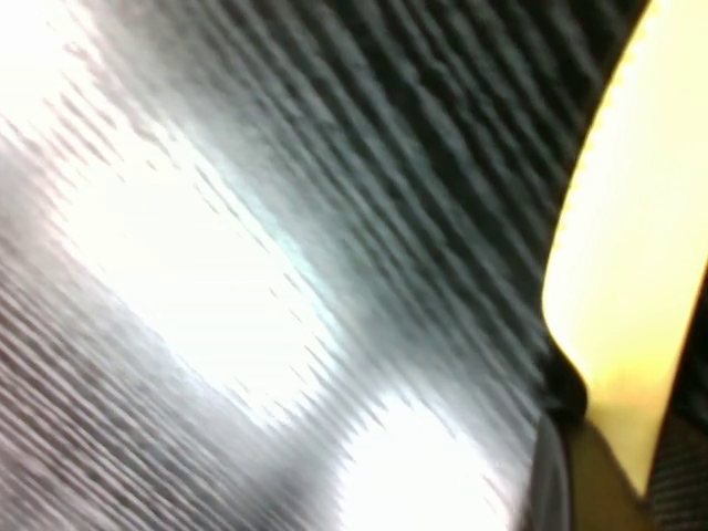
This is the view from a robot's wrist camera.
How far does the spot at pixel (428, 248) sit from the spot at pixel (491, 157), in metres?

0.020 metres

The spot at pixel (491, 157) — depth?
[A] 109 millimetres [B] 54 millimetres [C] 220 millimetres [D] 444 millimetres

[A]

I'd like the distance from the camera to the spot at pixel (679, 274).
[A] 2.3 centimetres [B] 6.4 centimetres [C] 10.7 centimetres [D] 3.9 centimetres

[C]

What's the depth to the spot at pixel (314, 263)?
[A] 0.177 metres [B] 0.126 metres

[B]

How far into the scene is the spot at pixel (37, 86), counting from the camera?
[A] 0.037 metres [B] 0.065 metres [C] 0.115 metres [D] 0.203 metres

[C]

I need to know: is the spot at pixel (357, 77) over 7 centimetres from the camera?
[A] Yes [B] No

[A]

